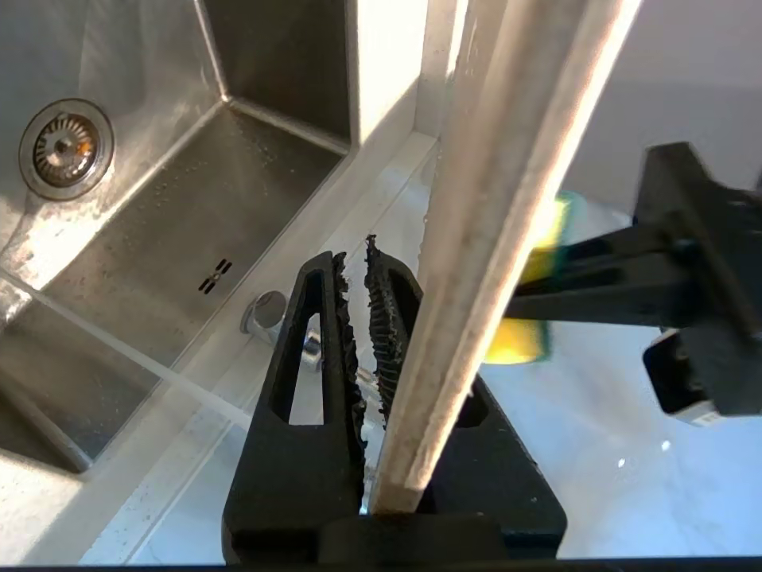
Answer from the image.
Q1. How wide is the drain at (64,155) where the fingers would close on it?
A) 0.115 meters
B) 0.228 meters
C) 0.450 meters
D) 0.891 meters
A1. A

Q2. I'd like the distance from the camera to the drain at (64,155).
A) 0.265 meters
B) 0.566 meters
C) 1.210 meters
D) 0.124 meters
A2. B

